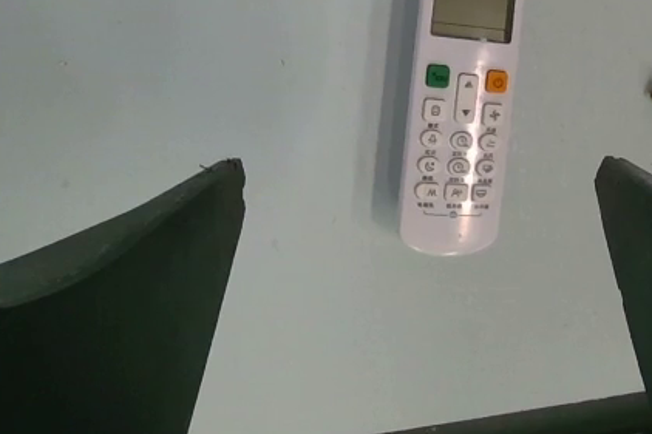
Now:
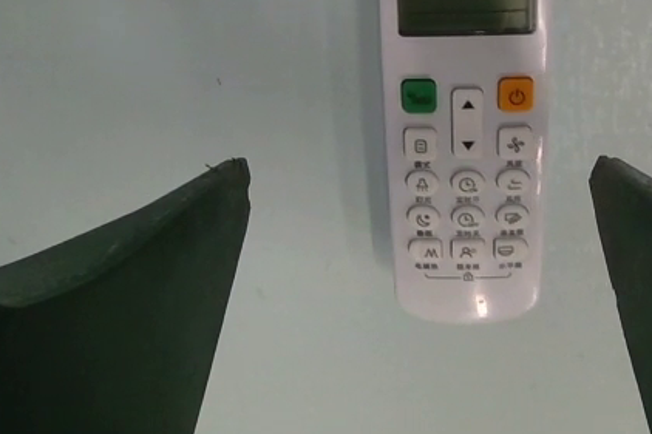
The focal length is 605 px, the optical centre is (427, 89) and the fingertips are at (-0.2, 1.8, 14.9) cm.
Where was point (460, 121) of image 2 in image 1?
[462, 96]
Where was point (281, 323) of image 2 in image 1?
[290, 270]
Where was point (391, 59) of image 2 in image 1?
[423, 49]
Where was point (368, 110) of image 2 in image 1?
[386, 95]
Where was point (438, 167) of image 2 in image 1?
[443, 128]
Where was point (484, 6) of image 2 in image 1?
[482, 24]
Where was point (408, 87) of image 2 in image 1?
[432, 69]
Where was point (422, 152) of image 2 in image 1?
[436, 114]
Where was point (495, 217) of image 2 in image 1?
[476, 167]
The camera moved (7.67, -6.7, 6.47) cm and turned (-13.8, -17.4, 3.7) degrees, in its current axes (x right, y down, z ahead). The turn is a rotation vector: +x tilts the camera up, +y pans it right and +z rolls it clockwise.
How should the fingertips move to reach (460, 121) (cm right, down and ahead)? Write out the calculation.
Same point in image 1: (462, 96)
Lens distortion: small
Without the rotation = (462, 96) rotated by (13.8, 17.4, -3.7) degrees = (656, -67)
Parallax in x = 656 − 460 = 196 px
Pixels from centre = 656 − 427 = 229 px
Depth = (focal length × move right − pixels from centre × move ahead) / parallax = (605 × 7.67 − 229 × 6.47) / 196 = (4640.35 − 1481.63) / 196 = 3158.72 / 196 = 16.1 cm
Right of the camera = (x − centre x) × depth / focal length = (460 − 427) × 16.1 / 605 = 0.9 cm
Down from the camera = (y − centre y) × depth / focal length = (121 − 89) × 16.1 / 605 = 0.9 cm
Offset = (right, down, depth) − fingertips = (0.9, 0.9, 16.1) − (-0.2, 1.8, 14.9) = (1.1, -0.9, 1.2) cm
Between the fingers? maybe
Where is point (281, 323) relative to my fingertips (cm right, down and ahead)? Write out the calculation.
Same point in image 1: (290, 270)
Lens distortion: small
Without the rotation = (290, 270) rotated by (13.8, 17.4, -3.7) degrees = (485, 118)
Parallax in y = 118 − 323 = -205 px
Pixels from centre = 118 − 89 = 29 px
Depth = (focal length × move down − pixels from centre × move ahead) / parallax = (605 × (-6.7) − 29 × 6.47) / (-205) = (-4053.5 − 187.63) / (-205) = -4241.13 / (-205) = 20.7 cm
Right of the camera = (x − centre x) × depth / focal length = (281 − 427) × 20.7 / 605 = -5.0 cm
Down from the camera = (y − centre y) × depth / focal length = (323 − 89) × 20.7 / 605 = 8.0 cm
Offset = (right, down, depth) − fingertips = (-5.0, 8.0, 20.7) − (-0.2, 1.8, 14.9) = (-4.8, 6.2, 5.8) cm
Between the fingers? no
